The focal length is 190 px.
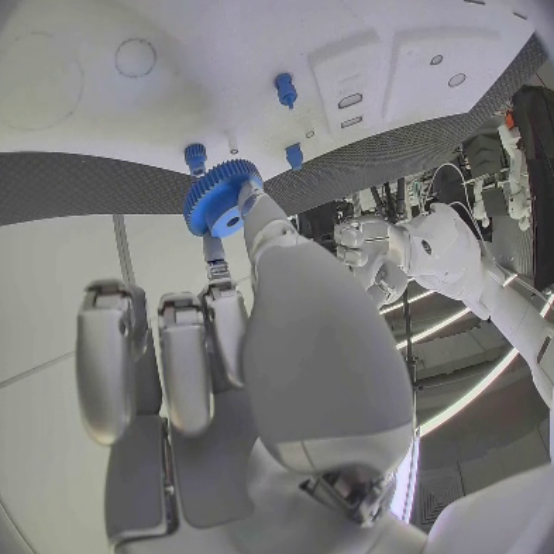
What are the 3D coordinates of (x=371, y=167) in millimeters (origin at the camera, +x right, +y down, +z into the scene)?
(208, -191, 363)

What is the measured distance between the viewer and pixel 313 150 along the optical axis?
23.7 centimetres

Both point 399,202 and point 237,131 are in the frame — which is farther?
point 399,202

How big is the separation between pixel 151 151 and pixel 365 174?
44.1cm

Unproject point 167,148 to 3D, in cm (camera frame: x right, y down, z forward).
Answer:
(-10.0, -9.5, 14.2)

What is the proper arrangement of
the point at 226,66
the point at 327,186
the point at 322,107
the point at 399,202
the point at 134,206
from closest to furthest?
the point at 226,66
the point at 322,107
the point at 134,206
the point at 327,186
the point at 399,202

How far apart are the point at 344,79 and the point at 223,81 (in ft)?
0.307

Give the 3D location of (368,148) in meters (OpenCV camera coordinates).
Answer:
(0.155, -0.171, 0.272)

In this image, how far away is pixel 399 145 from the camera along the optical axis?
276 mm

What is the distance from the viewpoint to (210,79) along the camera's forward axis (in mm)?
94

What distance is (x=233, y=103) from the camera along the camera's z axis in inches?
4.83

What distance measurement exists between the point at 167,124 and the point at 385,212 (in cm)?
77.8

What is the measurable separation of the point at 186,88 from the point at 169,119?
0.030 metres

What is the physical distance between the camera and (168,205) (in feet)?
0.867

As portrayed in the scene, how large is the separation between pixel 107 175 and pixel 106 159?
1.00 inches

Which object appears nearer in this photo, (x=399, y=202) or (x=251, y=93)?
(x=251, y=93)

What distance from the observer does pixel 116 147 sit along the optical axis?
0.109 m

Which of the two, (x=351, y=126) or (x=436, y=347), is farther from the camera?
(x=436, y=347)

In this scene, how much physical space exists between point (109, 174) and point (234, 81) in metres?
0.145

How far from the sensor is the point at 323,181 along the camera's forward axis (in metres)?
0.395

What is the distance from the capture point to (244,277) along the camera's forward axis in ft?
3.926

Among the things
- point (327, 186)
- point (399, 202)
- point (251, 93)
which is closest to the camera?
point (251, 93)

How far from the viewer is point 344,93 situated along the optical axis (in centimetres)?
13.1
